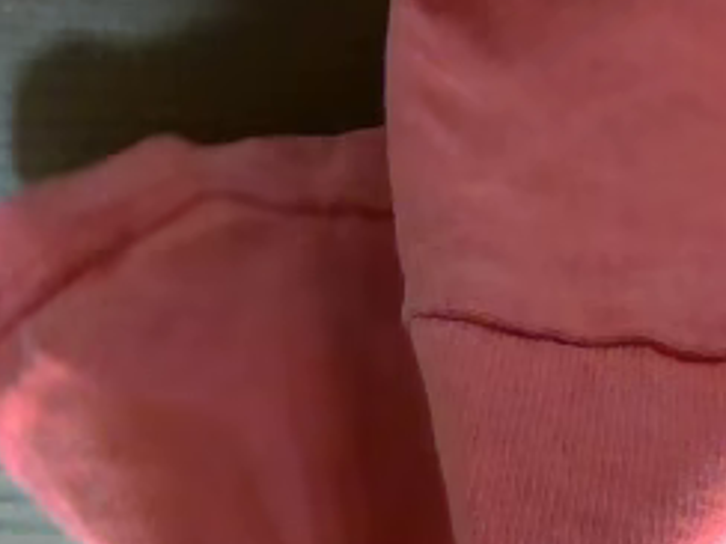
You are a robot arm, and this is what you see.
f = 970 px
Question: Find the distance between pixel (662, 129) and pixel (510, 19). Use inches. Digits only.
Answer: 1.3

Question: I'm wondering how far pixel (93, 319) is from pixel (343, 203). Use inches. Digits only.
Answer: 2.0

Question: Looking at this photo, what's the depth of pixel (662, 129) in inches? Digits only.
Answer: 6.8

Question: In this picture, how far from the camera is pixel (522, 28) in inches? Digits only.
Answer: 6.9

